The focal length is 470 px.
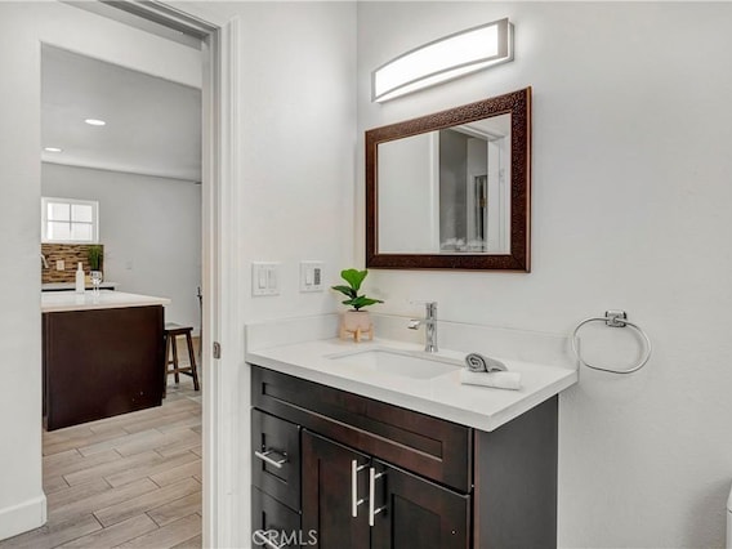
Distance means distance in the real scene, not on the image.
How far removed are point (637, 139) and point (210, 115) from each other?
52.8 inches

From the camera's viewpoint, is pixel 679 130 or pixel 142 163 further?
pixel 142 163

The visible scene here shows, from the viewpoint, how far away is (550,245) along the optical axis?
1.44 meters

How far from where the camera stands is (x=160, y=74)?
2780 mm

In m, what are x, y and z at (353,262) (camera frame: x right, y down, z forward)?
(-0.05, -0.05, 2.03)

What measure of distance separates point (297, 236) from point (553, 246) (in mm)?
926

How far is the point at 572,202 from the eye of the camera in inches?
54.6

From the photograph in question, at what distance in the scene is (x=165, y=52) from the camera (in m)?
2.80

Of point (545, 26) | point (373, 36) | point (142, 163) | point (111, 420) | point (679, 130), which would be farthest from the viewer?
point (142, 163)

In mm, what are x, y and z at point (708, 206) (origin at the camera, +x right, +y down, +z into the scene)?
(853, -169, 1155)

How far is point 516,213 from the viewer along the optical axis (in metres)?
1.49

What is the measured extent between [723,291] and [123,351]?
377 centimetres

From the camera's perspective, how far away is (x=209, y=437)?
1615 mm

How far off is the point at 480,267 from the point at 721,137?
731mm

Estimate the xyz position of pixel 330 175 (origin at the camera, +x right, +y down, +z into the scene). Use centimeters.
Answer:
(-15, -41, 192)

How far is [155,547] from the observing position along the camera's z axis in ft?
6.28

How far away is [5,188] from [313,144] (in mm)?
1323

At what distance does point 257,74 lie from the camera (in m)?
1.67

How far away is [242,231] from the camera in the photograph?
1.63 m

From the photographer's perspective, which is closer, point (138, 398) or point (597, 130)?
point (597, 130)

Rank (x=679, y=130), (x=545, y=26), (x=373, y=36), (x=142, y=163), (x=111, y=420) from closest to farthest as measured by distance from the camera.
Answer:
(x=679, y=130) < (x=545, y=26) < (x=373, y=36) < (x=111, y=420) < (x=142, y=163)

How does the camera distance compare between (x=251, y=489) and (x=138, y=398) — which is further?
(x=138, y=398)

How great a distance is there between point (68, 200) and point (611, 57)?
22.3ft
